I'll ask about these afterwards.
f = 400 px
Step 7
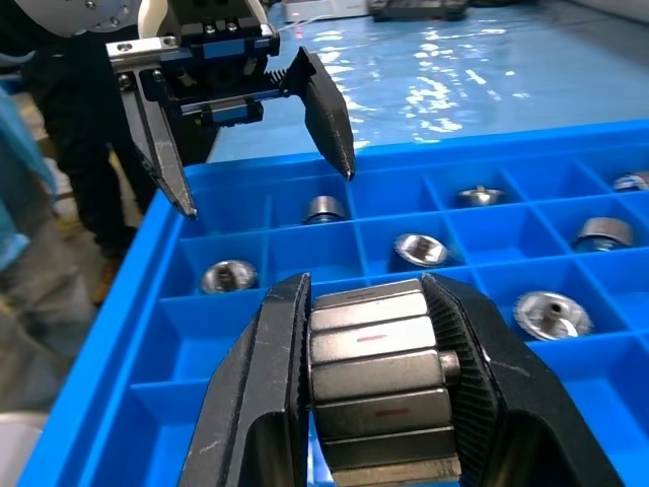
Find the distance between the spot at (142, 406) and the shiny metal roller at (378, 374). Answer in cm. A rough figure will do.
Around 14 cm.
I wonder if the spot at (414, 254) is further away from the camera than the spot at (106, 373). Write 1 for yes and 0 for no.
1
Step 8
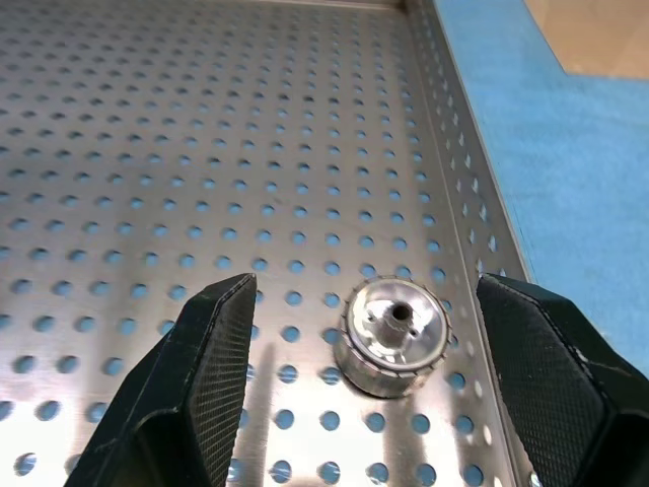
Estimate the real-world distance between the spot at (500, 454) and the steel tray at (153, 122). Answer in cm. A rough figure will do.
Around 23 cm.
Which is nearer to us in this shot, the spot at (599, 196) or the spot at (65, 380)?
The spot at (65, 380).
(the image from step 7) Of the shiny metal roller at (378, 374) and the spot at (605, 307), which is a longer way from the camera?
The spot at (605, 307).
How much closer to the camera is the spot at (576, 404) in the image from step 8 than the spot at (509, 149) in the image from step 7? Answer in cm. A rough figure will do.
20 cm.
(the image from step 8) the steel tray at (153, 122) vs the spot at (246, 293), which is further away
The steel tray at (153, 122).
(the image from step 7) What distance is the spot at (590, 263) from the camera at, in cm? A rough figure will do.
Around 20 cm.
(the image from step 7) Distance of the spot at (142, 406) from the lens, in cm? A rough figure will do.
Around 17 cm.
